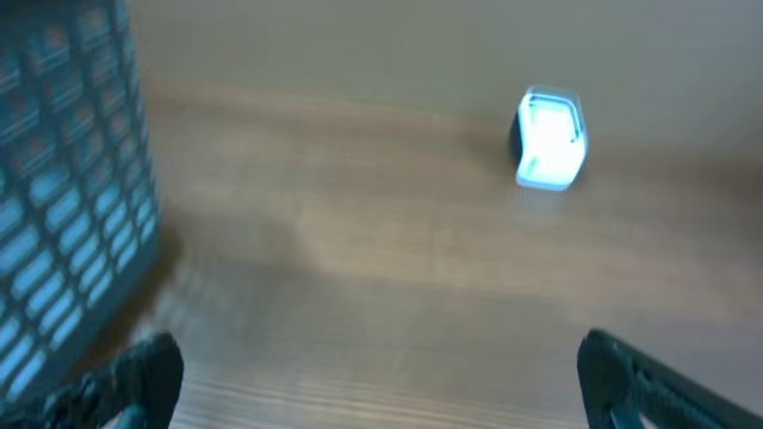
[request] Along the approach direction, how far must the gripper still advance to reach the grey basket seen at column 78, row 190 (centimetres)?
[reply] Approx. 16.4 centimetres.
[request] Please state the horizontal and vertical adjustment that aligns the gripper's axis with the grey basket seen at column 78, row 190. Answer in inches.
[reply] Move the gripper 7.9 inches to the left and 1.0 inches down.
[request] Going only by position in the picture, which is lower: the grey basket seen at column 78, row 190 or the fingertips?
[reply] The fingertips are lower in the picture.
